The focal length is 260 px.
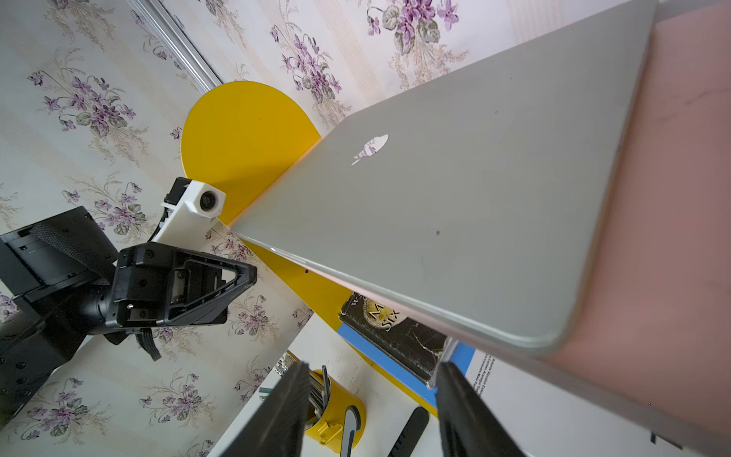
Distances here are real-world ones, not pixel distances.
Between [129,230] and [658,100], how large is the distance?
791 mm

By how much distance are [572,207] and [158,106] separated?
760mm

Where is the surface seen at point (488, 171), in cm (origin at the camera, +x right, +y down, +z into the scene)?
(5.4, -2.3, 11.6)

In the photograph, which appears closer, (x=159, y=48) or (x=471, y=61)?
(x=471, y=61)

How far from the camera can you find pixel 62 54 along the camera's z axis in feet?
1.590

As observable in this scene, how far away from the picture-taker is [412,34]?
0.961 ft

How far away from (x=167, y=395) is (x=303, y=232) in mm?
752

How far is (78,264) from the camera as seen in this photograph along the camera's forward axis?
0.249 m

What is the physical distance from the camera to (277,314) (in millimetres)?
803

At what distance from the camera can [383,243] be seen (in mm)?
122

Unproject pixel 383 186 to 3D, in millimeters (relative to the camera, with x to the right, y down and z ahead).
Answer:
(11, -24, 163)

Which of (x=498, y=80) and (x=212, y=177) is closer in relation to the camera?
(x=498, y=80)

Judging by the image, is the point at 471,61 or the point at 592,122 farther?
the point at 471,61

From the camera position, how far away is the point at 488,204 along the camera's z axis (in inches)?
3.99

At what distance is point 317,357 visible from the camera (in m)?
0.675

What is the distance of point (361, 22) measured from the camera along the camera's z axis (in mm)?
320

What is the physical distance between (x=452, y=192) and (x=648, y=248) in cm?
6.5

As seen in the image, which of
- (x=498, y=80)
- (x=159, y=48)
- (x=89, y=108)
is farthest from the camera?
(x=159, y=48)

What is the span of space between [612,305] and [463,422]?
4.8cm

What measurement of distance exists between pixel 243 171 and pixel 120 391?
1.996ft

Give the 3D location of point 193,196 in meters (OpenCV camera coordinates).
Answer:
(-0.180, -0.031, 0.274)

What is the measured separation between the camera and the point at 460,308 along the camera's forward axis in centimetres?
7.8

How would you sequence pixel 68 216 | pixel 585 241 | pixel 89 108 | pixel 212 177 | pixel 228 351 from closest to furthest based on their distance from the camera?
1. pixel 585 241
2. pixel 68 216
3. pixel 212 177
4. pixel 89 108
5. pixel 228 351
